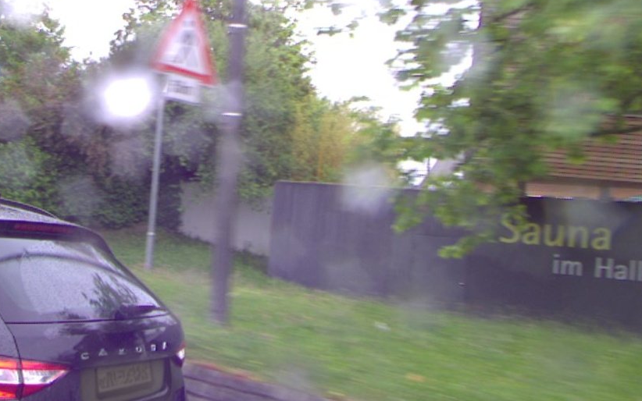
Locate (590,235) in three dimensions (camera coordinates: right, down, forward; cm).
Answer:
(628, 82, 2033)

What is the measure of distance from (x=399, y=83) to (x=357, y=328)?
229 cm

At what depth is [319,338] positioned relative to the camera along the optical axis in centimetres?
673

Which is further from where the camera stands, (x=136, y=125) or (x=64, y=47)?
(x=64, y=47)

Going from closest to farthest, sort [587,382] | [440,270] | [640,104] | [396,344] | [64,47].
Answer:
1. [587,382]
2. [396,344]
3. [640,104]
4. [440,270]
5. [64,47]

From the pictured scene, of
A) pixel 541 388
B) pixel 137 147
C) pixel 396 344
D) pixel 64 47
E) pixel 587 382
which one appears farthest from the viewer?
pixel 64 47

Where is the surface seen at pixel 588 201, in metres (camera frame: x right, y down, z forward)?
(6.24, 0.03, 20.38)

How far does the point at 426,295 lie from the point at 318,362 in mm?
15040

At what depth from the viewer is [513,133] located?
11.2m

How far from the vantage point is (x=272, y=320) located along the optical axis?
285 inches

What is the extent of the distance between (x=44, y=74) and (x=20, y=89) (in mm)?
3092

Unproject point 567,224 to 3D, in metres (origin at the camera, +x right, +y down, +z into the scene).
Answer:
(5.78, 0.58, 20.40)

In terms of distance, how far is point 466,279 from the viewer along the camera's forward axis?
20.6 metres

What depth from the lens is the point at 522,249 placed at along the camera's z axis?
67.3ft

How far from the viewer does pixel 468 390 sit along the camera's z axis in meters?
5.68

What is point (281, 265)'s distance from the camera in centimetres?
2126

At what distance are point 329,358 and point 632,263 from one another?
617 inches

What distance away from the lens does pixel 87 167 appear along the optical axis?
2091 cm

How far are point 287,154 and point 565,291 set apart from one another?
857 centimetres

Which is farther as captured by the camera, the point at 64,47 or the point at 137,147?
the point at 64,47

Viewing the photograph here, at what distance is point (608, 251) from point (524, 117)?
451 inches

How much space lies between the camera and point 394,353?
6.59 metres

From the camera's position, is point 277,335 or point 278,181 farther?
point 278,181
